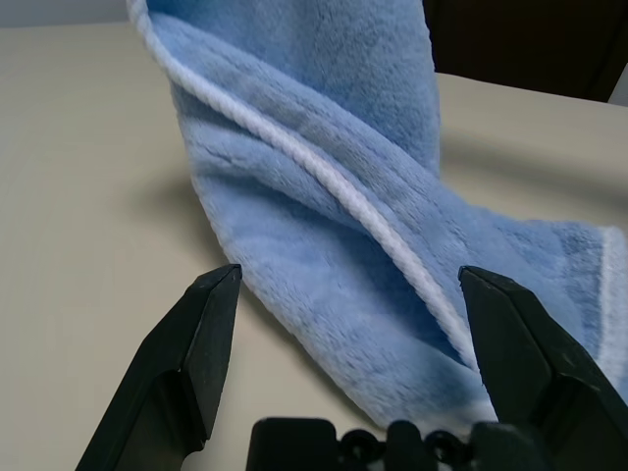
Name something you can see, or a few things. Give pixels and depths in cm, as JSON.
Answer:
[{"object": "towel", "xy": [324, 196], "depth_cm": 15.4}]

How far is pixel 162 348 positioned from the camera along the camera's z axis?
0.08 meters

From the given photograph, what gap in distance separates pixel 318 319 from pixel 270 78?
0.10 metres

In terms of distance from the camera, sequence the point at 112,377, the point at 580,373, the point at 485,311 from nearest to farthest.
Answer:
1. the point at 580,373
2. the point at 485,311
3. the point at 112,377

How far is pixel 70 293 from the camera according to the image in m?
0.18

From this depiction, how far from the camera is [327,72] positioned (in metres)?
0.17

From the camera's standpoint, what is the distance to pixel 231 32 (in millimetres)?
169

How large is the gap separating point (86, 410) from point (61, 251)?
101 millimetres

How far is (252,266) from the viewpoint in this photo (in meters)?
0.17

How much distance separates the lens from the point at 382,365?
5.63 inches

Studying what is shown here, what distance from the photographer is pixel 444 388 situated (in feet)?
0.45

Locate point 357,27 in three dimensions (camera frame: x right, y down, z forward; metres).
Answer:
(0.018, -0.085, 0.155)

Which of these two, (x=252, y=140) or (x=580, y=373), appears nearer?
(x=580, y=373)

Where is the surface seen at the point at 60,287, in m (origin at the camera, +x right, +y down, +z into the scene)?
(-0.122, 0.024, 0.184)

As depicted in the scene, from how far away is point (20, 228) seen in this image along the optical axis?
216mm

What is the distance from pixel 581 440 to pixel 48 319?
0.635 ft

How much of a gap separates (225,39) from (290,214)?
0.270 feet
